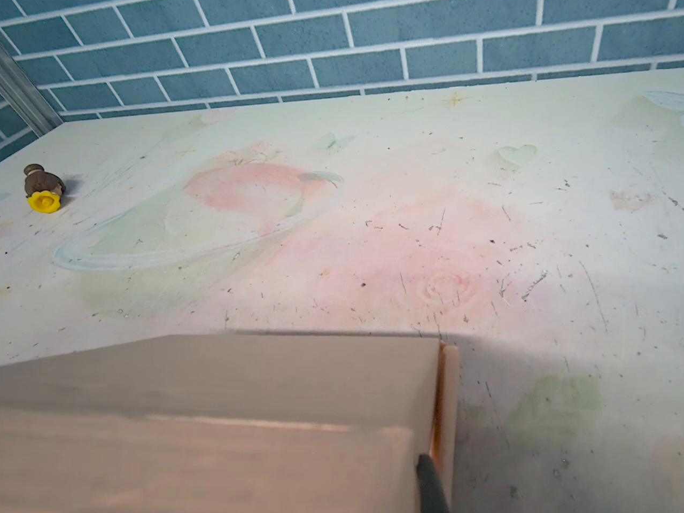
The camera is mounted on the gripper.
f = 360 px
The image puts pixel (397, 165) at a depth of 34.7 centimeters.
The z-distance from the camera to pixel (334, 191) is 34.4 centimeters.
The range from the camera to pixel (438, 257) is 24.9 centimeters.
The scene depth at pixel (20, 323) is 33.1 centimeters.
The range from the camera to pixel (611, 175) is 25.5 centimeters.
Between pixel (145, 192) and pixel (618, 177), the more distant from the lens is pixel (145, 192).
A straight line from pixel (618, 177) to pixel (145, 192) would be 46.4 centimeters long.
